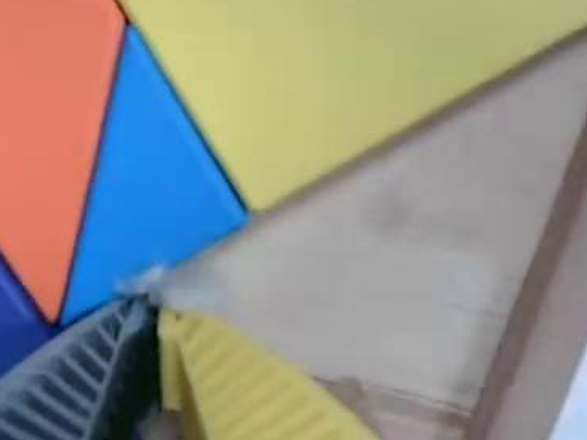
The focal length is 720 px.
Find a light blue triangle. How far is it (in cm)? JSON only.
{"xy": [163, 202], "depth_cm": 10.8}
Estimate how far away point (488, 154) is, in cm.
11.4
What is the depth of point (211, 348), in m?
0.11
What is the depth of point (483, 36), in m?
0.10
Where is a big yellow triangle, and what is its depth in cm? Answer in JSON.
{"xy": [317, 13], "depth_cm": 10.2}
